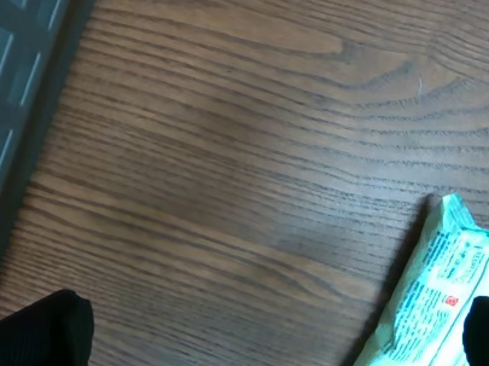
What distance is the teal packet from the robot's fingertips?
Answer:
12.6 cm
